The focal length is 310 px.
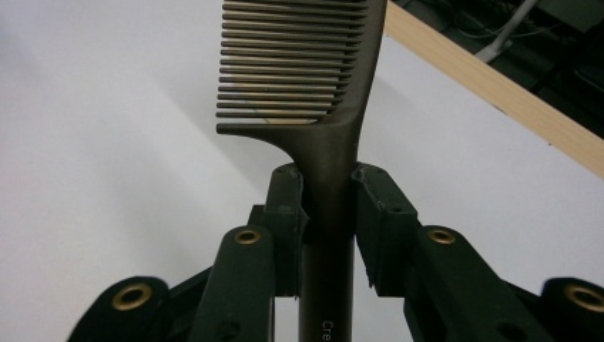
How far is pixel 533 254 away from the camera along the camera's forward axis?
233mm

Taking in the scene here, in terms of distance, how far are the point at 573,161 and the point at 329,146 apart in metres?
0.307

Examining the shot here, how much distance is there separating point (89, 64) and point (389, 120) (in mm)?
278

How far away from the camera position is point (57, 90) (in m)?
0.259

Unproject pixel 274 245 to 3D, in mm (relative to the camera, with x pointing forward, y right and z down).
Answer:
(68, -6, 17)

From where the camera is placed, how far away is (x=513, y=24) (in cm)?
131.0

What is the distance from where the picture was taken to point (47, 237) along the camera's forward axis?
19.8 cm

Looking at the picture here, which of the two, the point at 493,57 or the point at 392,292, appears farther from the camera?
the point at 493,57

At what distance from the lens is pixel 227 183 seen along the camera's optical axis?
23.3 centimetres

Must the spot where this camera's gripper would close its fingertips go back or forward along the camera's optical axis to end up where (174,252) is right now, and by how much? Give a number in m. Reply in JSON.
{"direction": "forward", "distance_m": 0.090}

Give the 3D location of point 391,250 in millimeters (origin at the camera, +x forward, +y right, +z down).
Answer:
(75, 22, 19)

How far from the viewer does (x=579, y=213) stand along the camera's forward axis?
25.8 centimetres

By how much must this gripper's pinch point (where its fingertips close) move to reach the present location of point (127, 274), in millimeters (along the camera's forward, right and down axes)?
(80, -118, 58)

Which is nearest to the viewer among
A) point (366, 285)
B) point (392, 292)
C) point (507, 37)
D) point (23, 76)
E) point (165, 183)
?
point (392, 292)

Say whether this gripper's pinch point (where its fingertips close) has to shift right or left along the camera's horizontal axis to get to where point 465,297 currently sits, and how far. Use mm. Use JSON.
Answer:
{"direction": "right", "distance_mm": 19}

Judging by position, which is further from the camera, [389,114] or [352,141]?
[389,114]

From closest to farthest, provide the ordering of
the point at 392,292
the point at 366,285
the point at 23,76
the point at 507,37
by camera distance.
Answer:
the point at 392,292 → the point at 366,285 → the point at 23,76 → the point at 507,37

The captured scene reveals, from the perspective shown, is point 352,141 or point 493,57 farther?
point 493,57

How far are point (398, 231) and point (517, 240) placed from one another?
22.3 cm

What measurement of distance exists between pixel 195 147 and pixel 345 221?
0.182 meters

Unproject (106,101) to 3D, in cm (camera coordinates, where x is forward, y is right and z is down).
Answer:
(25.8, -16.4, -5.8)

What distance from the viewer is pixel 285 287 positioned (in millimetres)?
77

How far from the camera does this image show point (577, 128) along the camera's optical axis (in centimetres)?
34.3

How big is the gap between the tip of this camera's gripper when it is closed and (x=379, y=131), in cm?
18.1

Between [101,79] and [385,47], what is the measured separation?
0.931ft

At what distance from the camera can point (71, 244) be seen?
0.648 feet

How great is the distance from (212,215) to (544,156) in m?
0.298
